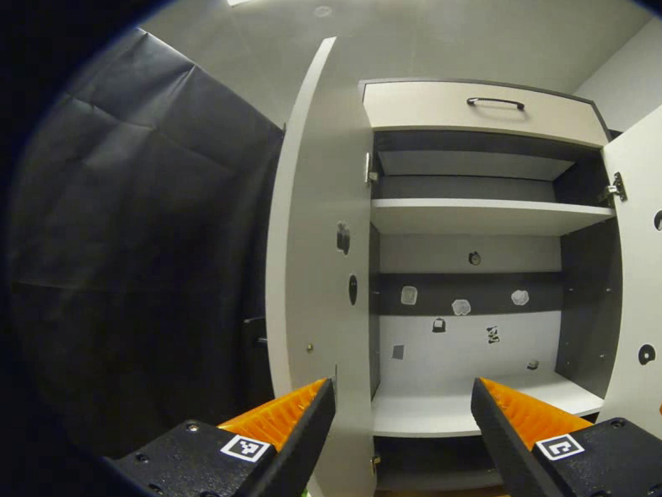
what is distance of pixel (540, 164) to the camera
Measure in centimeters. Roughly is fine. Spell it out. Forty-six centimetres
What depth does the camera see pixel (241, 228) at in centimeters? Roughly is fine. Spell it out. Eighty-four centimetres
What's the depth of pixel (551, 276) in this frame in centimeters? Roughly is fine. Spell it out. Forty-eight centimetres
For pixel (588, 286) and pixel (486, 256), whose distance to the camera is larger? Pixel (486, 256)
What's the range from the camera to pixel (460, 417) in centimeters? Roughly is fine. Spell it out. Thirty-nine centimetres
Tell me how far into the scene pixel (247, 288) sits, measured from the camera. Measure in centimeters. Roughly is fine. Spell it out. Eighty-five centimetres
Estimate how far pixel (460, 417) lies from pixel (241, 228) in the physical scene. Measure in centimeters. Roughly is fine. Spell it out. Eighty-three centimetres
